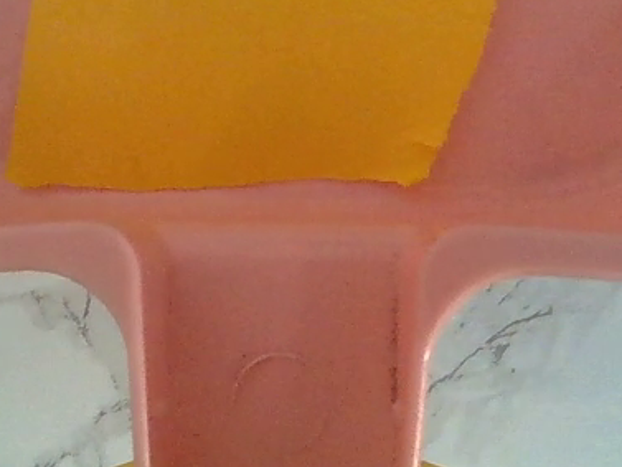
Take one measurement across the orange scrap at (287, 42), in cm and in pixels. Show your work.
Real size ≈ 6.2 cm
Edge pixels: (27, 42), (484, 42)
Size in pixels = 484 - 27 = 457 px
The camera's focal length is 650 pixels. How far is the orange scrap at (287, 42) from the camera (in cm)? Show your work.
Depth = focal length × real size / size in pixels = 650 × 6.2 / 457 = 8.8 cm
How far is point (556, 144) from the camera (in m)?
0.09
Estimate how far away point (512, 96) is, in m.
0.09
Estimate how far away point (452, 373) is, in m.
0.13
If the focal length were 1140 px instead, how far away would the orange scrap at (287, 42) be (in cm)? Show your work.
Depth = focal length × real size / size in pixels = 1140 × 6.2 / 457 = 15.5 cm
